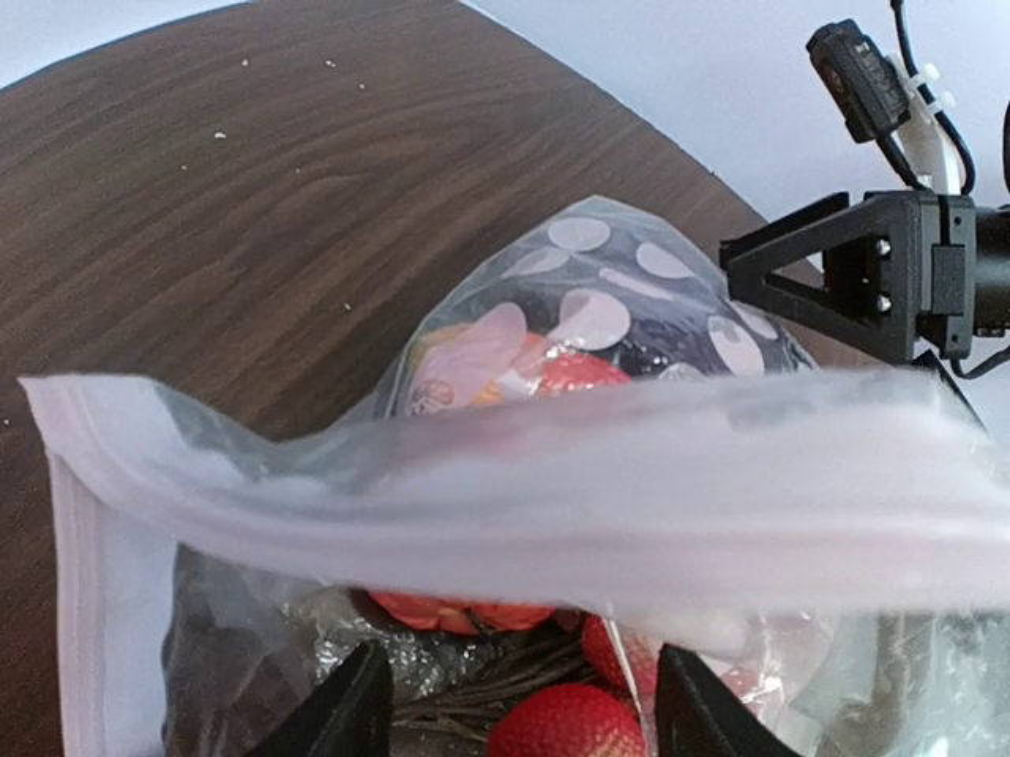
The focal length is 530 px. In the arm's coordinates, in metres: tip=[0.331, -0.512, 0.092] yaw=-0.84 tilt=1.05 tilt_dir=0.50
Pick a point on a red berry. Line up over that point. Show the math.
Red berry: pixel (636, 645)
Spot straight below the gripper: (434, 679)
Gap right in the picture ≈ 0.047 m
Gap up in the picture ≈ 0.009 m
Picture right, in the arm's axes = (cos(yaw), sin(yaw)) = (cos(-0.84), sin(-0.84)) = (0.667, -0.745)
Picture up, in the arm's axes = (-sin(yaw), cos(yaw)) = (0.745, 0.667)
Move = gap right × picture right + gap up × picture up = 0.047 × (0.667, -0.745) + 0.009 × (0.745, 0.667) = (0.038, -0.029) m
New position = tip + move = (0.331, -0.512) + (0.038, -0.029) = (0.369, -0.541) m
Length of the move = √(0.038² + (-0.029)²) = 0.048 m
Lined up to begin with (within 0.02 m)? 0.048 ≥ 0.02, so no
